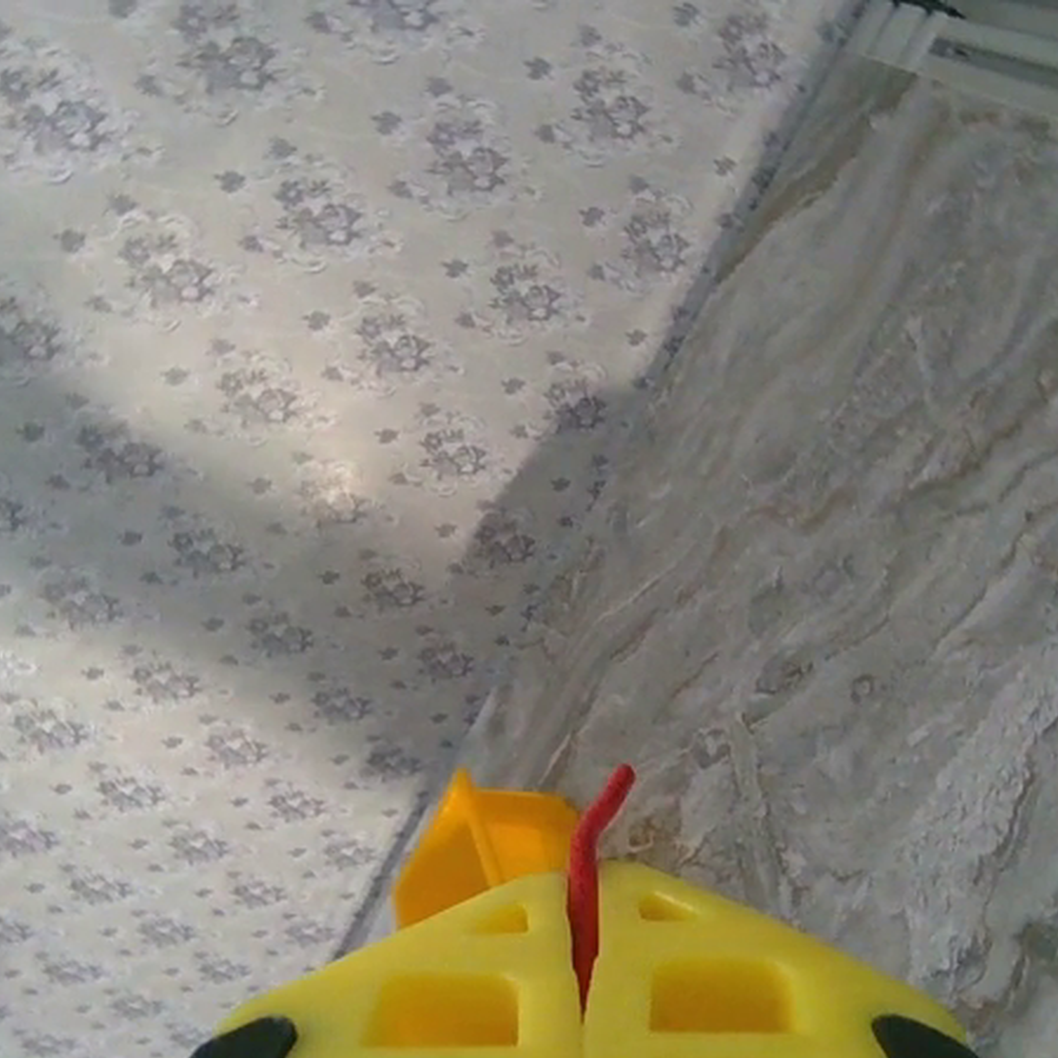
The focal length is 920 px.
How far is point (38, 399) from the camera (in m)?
0.513
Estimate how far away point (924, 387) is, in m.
0.409
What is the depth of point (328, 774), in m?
0.757
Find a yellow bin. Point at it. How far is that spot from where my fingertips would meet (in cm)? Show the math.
Where the fingertips would meet: at (583, 915), depth ≈ 9.3 cm
Yellow bin: at (488, 837), depth ≈ 52.3 cm
Forward = object depth - fingertip depth = 52.3 - 9.3 = 43.0 cm
Right of the fingertips ≈ -4.9 cm
Down from the fingertips ≈ 11.9 cm
Distance = sqrt(forward^2 + right^2 + down^2) = sqrt(43.0^2 + (-4.9)^2 + 11.9^2) = 44.9 cm
